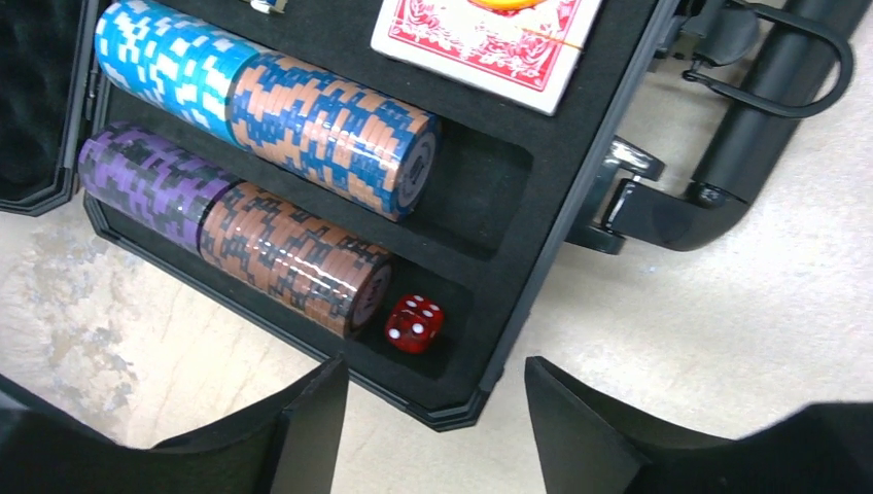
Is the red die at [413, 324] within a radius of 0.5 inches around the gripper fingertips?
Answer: no
